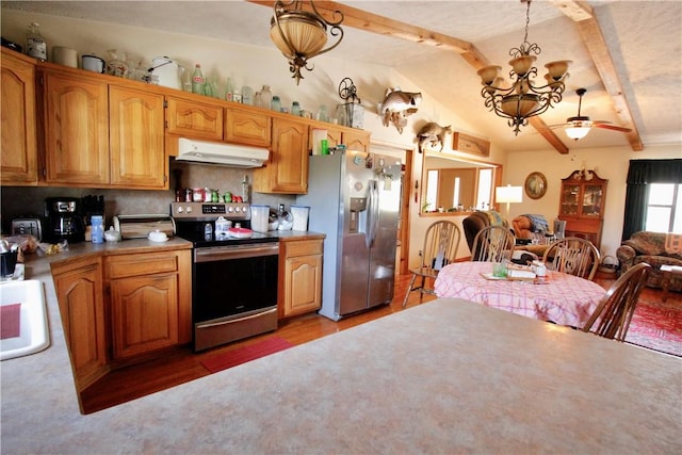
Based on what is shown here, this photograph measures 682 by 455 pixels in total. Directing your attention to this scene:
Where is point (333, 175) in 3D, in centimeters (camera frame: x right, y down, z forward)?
(-8, -51, 338)

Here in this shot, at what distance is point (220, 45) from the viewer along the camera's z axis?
3164mm

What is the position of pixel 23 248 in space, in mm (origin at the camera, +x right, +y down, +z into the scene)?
(-1806, 121, 1977)

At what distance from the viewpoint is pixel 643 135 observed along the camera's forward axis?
227 inches

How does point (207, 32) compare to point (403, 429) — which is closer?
point (403, 429)

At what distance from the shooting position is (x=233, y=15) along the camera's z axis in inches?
107

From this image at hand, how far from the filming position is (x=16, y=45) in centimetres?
207

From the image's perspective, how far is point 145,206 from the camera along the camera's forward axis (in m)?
2.90

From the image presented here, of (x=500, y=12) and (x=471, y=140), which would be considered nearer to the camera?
(x=500, y=12)

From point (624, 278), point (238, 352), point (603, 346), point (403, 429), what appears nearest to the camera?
point (403, 429)

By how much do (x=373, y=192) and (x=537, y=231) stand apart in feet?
14.0

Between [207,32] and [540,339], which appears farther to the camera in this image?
[207,32]

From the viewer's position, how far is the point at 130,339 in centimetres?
239

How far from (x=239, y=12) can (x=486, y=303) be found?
108 inches

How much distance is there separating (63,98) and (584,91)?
212 inches

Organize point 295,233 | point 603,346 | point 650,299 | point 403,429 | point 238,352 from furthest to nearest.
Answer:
point 650,299 → point 295,233 → point 238,352 → point 603,346 → point 403,429

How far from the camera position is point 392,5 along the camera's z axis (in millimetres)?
2814

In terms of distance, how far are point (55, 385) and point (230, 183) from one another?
9.28ft

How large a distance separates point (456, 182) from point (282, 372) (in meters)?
7.64

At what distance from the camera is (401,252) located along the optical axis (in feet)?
17.4

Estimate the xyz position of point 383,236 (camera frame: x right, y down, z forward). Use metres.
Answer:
(0.45, 0.09, 3.72)

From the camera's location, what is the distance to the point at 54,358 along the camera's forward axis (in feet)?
2.69

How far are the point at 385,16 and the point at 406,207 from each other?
2.82m
